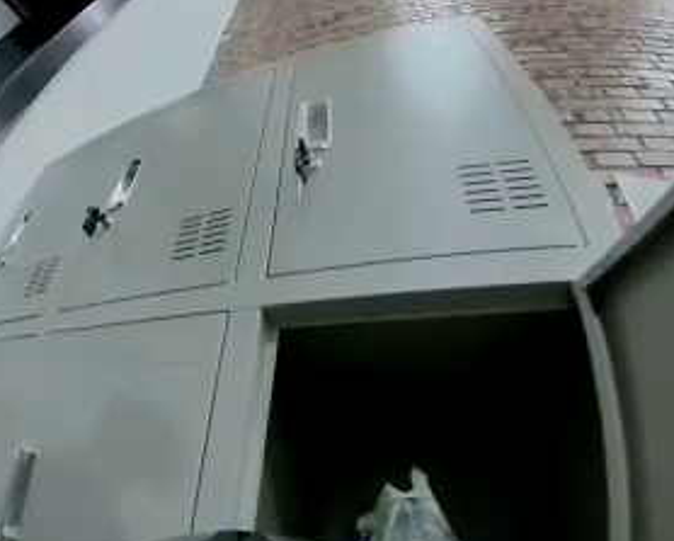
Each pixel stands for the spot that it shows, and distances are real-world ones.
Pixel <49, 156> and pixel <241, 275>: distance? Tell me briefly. Around 784 mm, point to point.
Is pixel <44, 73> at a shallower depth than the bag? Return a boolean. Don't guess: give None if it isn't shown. false
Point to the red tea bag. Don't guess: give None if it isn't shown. None
